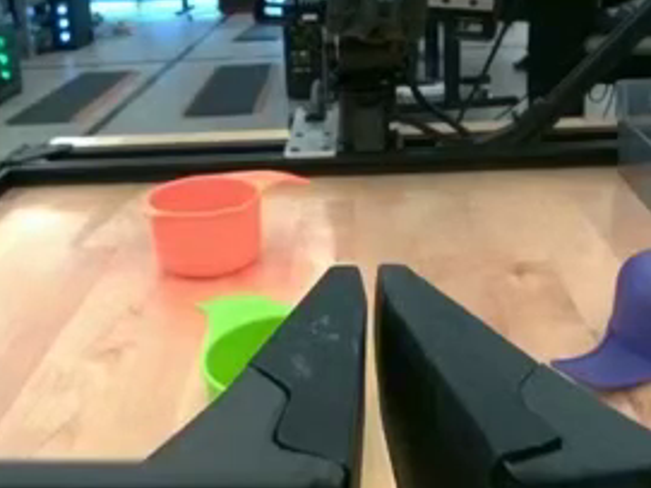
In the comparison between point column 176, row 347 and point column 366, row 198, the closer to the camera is point column 176, row 347.
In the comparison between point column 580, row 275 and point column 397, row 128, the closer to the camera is point column 580, row 275.
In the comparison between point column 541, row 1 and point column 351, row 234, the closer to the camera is point column 351, row 234.
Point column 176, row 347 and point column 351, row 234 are 20 cm apart.
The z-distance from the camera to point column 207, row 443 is 6 cm.
